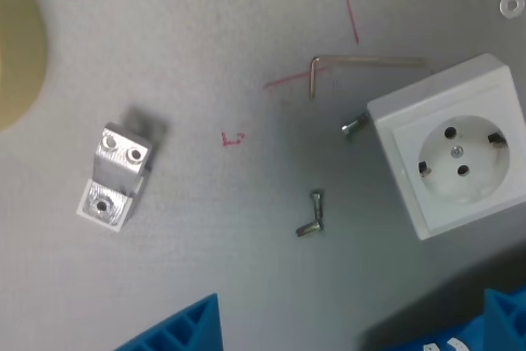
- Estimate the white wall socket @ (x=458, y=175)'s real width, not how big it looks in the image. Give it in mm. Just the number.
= 61
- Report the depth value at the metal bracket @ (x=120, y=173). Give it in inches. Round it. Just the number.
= 13
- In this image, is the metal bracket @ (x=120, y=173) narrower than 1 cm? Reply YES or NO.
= NO.
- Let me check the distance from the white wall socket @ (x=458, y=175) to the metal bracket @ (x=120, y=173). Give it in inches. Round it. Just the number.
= 6
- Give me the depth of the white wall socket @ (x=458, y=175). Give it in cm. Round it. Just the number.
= 31
